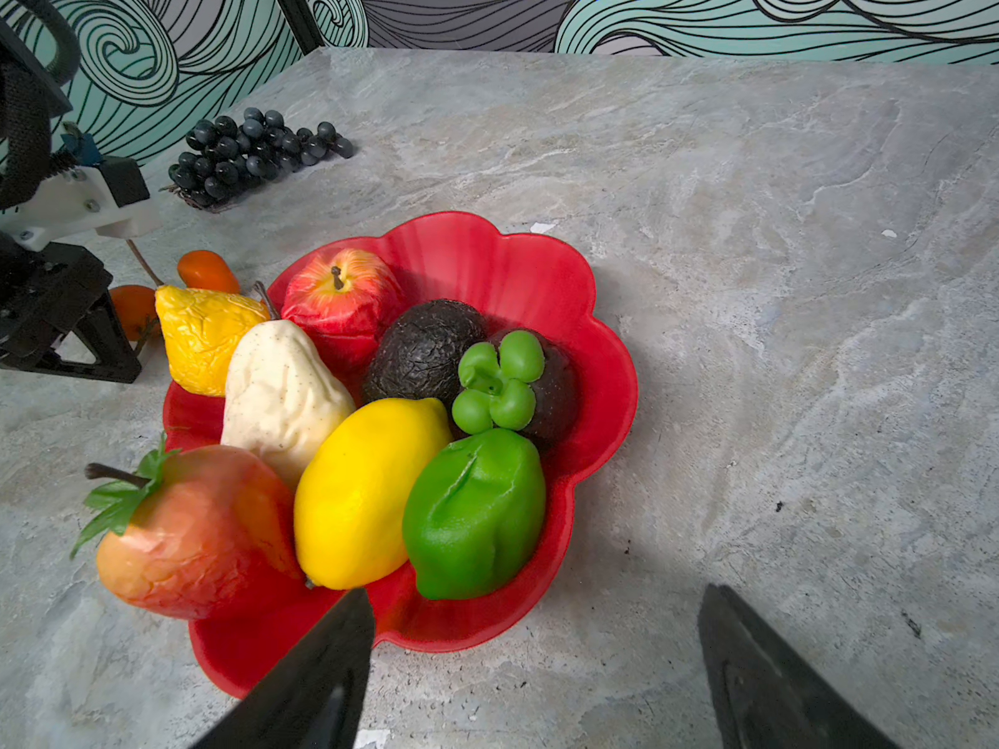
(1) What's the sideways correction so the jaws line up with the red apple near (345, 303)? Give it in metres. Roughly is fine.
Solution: 0.10m left
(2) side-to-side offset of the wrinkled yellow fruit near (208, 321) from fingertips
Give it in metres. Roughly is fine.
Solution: 0.16m left
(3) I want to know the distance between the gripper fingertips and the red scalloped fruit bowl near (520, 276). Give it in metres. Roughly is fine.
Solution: roughly 0.20m
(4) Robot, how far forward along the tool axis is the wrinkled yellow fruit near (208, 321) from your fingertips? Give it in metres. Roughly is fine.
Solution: roughly 0.14m
